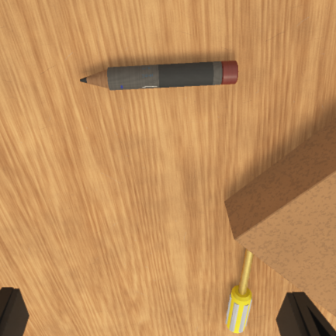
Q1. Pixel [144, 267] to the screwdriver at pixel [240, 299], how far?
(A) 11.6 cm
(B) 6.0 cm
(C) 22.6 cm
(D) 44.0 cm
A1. (A)

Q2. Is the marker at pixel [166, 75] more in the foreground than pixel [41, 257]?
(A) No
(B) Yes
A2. (B)

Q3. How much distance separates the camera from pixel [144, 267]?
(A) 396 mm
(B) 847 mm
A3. (A)

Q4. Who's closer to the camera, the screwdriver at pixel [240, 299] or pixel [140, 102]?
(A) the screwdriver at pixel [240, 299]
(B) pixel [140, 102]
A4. (B)

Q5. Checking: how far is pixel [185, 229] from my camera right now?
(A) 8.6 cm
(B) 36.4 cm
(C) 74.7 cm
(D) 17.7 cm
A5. (B)

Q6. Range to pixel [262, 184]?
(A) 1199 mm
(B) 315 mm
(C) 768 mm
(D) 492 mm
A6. (B)

